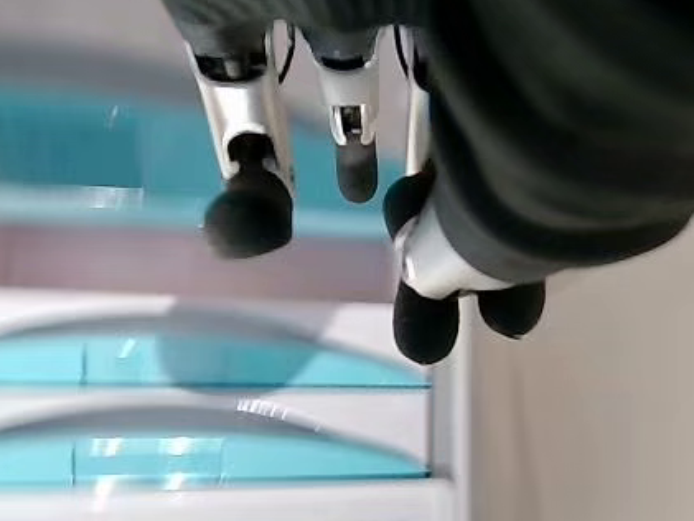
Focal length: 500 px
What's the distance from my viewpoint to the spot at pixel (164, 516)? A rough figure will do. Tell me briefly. Around 34 cm.
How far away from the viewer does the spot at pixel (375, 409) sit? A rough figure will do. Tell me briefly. The spot at pixel (375, 409) sits about 36 cm away.
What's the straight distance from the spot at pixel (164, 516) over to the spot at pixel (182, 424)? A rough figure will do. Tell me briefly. About 6 cm apart.
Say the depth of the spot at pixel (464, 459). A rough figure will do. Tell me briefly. Somewhere near 35 cm.
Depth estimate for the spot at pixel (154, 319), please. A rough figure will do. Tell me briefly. I'd estimate 37 cm.
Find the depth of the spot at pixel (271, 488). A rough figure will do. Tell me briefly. About 34 cm from the camera.
